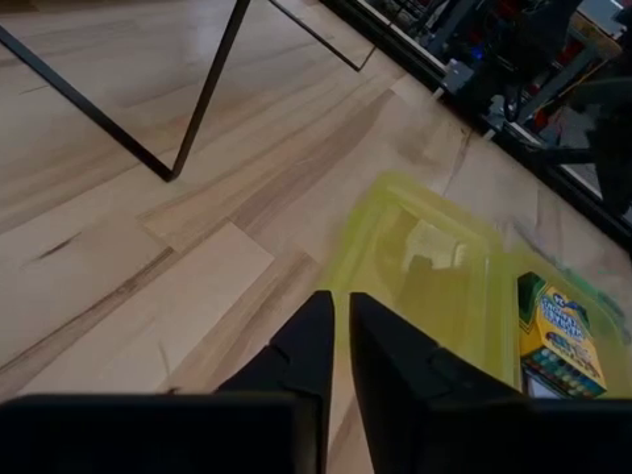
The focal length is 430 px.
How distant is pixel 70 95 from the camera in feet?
0.990

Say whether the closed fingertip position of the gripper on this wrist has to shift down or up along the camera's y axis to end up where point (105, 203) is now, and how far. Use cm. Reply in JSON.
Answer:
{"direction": "up", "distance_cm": 4.1}

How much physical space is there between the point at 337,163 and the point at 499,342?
21.9 cm

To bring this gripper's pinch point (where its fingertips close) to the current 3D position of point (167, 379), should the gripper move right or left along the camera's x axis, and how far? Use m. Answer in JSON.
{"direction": "left", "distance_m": 0.083}

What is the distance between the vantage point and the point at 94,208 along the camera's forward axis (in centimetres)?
25.4

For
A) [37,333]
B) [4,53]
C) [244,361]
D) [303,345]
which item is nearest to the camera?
[303,345]

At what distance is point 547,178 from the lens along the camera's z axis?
28.31 inches

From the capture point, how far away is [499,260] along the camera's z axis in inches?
16.70

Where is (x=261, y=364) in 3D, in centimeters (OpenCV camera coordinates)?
(-0.9, 2.0, 6.7)

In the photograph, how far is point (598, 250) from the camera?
649 mm

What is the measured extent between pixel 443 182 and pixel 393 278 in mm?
220

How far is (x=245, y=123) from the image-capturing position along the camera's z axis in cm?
39.0

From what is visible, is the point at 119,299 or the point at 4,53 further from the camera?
the point at 4,53

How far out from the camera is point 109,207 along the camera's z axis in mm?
260

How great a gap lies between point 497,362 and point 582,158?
20.63 inches

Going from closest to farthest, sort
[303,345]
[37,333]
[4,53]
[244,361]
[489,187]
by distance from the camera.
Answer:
[303,345]
[37,333]
[244,361]
[4,53]
[489,187]

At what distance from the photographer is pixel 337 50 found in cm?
61.9

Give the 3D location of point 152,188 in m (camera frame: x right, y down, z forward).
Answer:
(-0.111, -0.033, 0.287)

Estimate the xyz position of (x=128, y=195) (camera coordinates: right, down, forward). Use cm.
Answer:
(-12.1, -2.7, 27.2)

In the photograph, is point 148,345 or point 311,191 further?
point 311,191

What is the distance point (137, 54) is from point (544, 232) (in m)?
0.539

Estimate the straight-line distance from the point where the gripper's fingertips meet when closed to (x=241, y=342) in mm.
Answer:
153

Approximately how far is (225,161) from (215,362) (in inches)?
6.75

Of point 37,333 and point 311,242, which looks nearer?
point 37,333

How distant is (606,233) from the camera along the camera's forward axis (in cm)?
71.5

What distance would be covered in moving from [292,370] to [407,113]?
58.8 centimetres

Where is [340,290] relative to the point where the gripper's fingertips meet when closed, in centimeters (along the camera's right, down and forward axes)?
(1.0, 1.9, 20.2)
